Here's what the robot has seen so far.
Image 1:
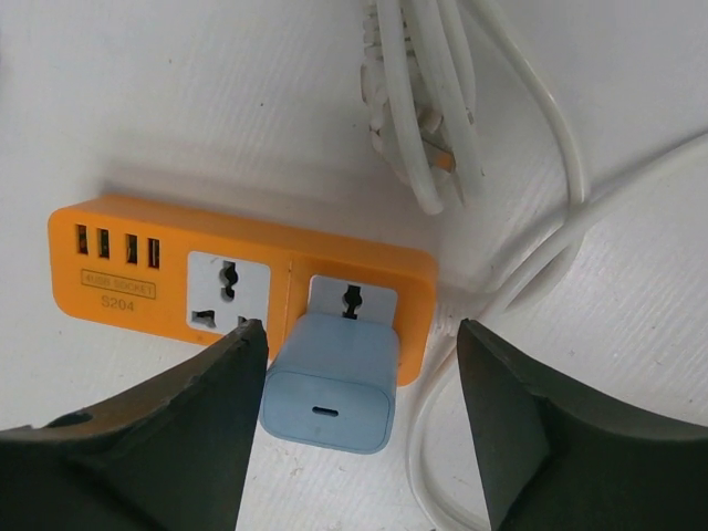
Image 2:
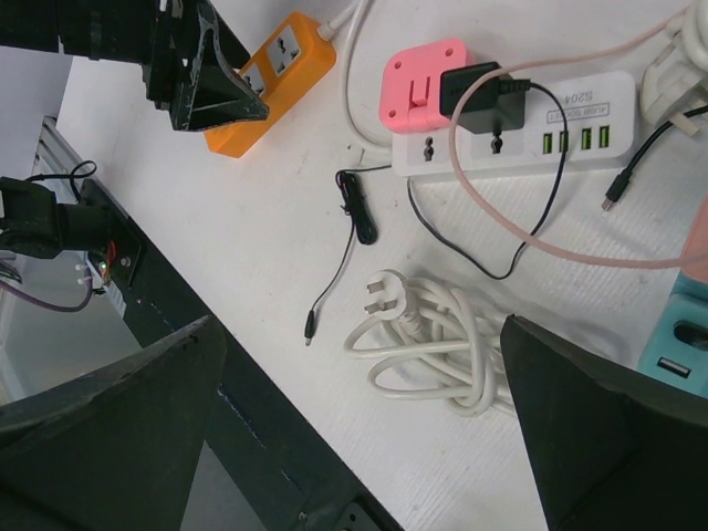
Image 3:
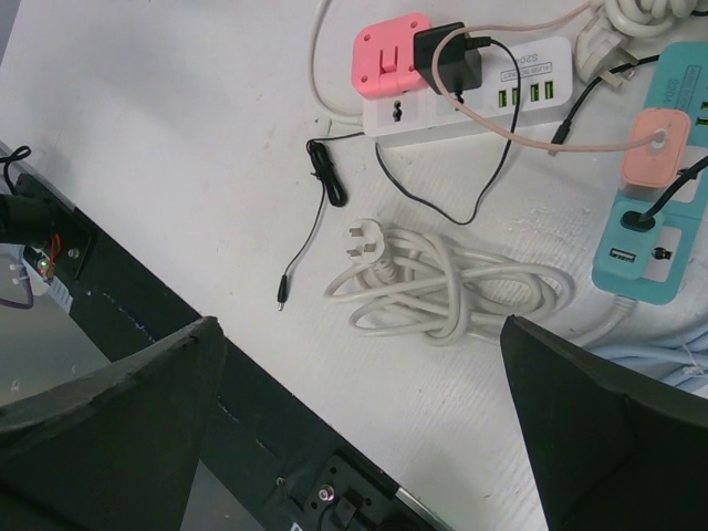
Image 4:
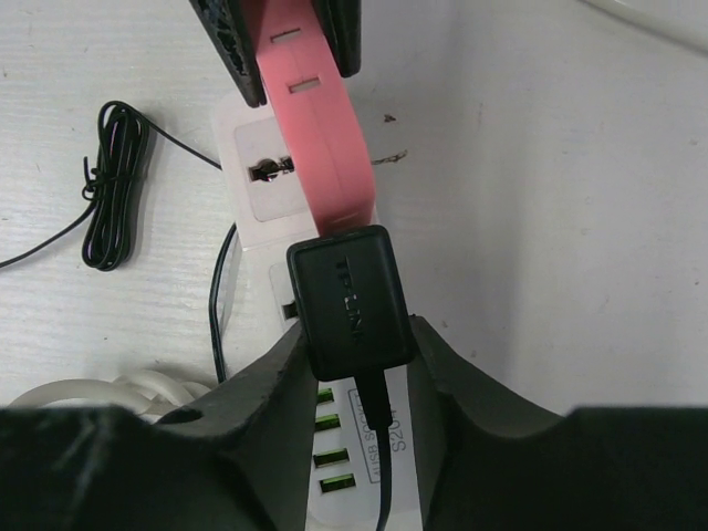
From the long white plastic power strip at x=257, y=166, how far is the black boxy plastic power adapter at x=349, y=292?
7.4 cm.
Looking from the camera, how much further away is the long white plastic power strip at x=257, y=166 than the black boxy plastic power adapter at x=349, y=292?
5.3 cm.
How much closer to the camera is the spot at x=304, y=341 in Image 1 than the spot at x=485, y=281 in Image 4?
3.0 cm.
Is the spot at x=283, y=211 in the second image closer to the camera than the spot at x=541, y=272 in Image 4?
Nope.
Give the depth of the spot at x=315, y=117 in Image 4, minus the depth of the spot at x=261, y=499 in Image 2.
-37.2 cm.
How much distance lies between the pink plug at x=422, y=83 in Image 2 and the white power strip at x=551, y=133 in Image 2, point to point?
9.2 cm.
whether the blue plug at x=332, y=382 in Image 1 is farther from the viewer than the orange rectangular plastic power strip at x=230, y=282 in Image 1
Nope.
